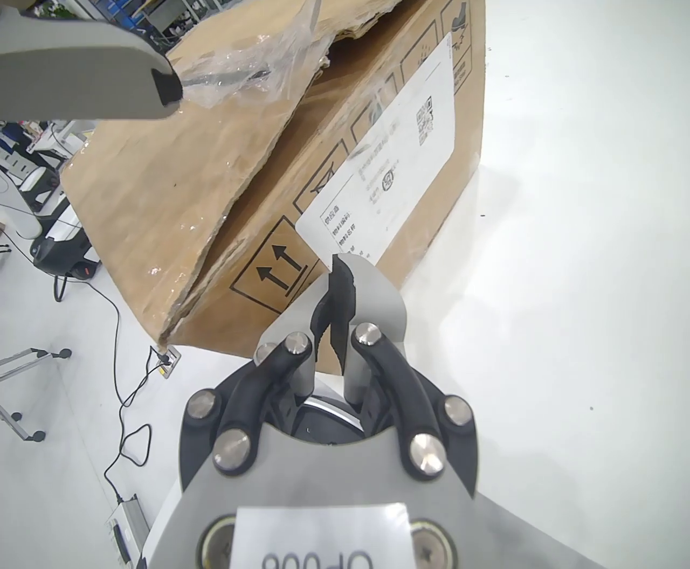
Is the separation between the white label at (388, 161) and the camera under 9 centimetres? Answer yes or no.
No.
Guess how far the side wall at (280, 248) is from the lens. No need to be exact. Say it as you would aloud.
Ten centimetres.
I want the one farther from the camera, the power strip at (126, 517) or pixel (463, 36).
The power strip at (126, 517).
camera to pixel (130, 485) distance pls
No need to be exact. Say it as you would aloud.
Ninety-six centimetres.
